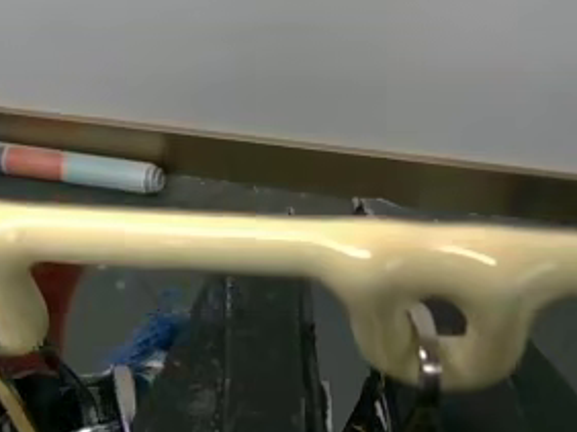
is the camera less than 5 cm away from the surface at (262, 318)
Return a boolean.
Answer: False
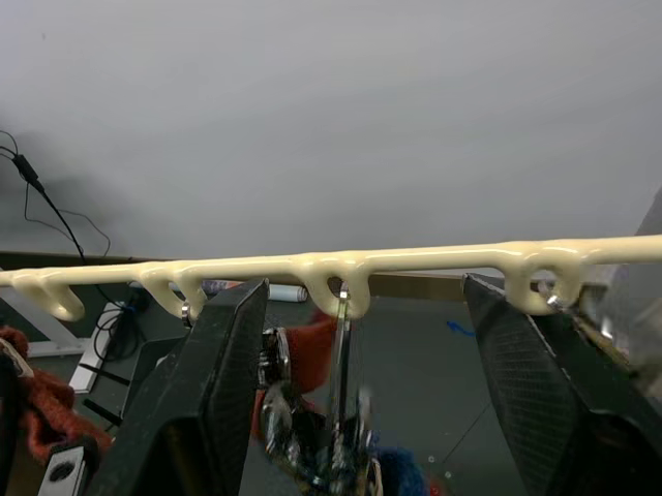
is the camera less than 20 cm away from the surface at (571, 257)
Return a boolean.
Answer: True
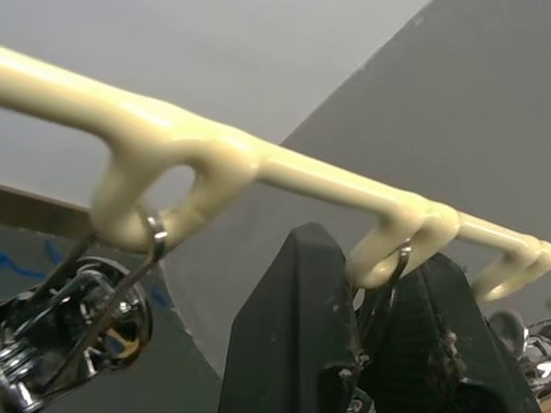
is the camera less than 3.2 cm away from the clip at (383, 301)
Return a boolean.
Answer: False
